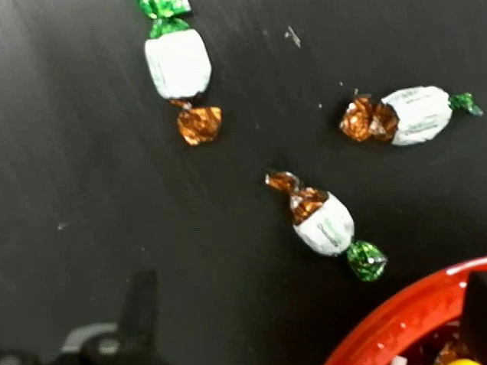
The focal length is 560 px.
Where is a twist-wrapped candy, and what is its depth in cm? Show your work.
Position in the image: (324, 225)
Endpoints: (305, 243), (344, 205)
Span in pixels = √((344 − 305)² + (243 − 205)²) = 54 px
Physical span ≈ 2.2 cm
Depth = focal length × physical span / span in pixels = 560 × 2.2 / 54 = 22.8 cm
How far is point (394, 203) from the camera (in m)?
0.240
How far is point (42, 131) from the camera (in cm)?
21.6
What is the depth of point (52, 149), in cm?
21.9
